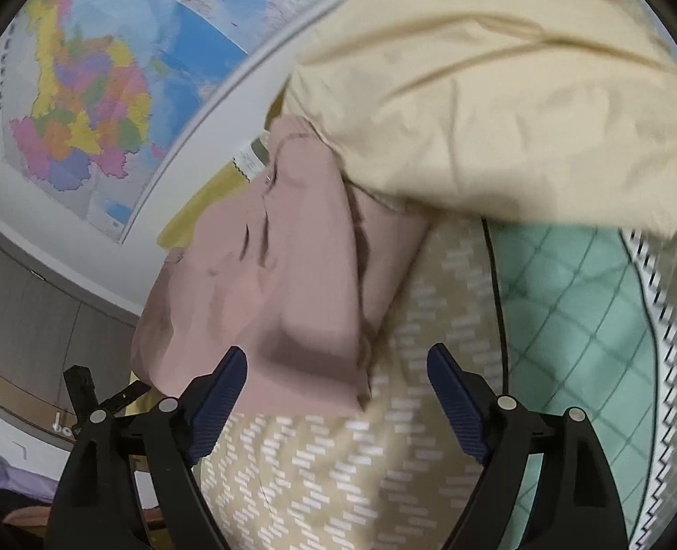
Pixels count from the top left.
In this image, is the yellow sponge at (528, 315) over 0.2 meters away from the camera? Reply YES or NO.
not in frame
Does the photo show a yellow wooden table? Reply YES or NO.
NO
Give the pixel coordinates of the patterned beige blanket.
(357, 478)
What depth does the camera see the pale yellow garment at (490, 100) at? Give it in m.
0.126 meters
